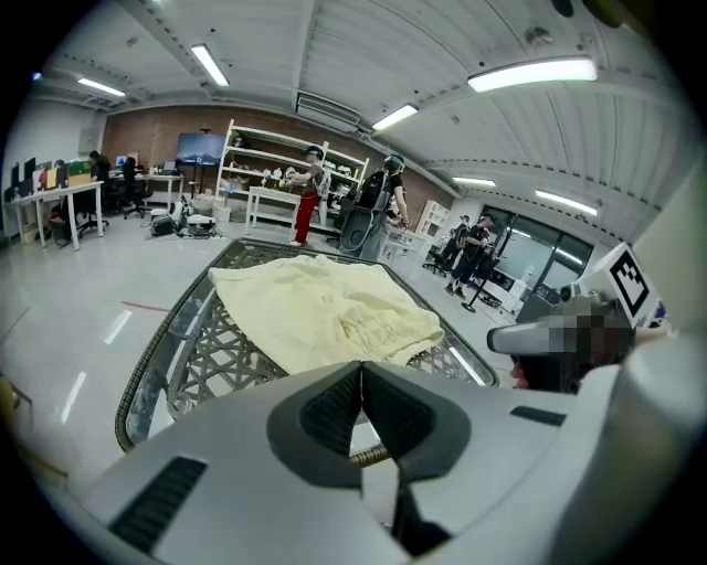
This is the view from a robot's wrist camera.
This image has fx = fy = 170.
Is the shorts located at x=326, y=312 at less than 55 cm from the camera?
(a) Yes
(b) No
(a) Yes
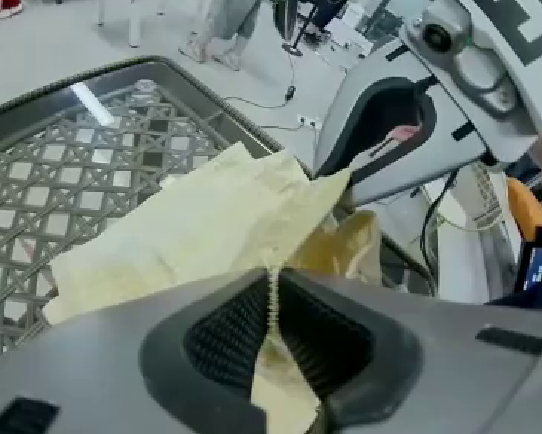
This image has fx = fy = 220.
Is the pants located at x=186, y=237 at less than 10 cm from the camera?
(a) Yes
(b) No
(b) No
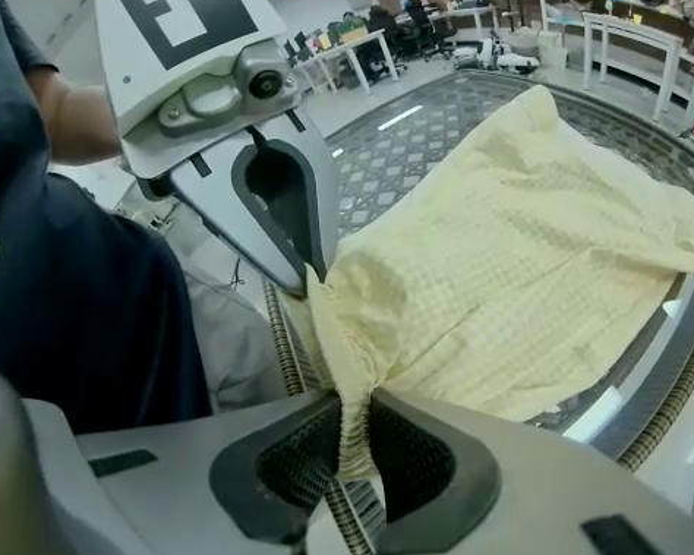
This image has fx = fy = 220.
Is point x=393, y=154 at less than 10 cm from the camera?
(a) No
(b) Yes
(a) No
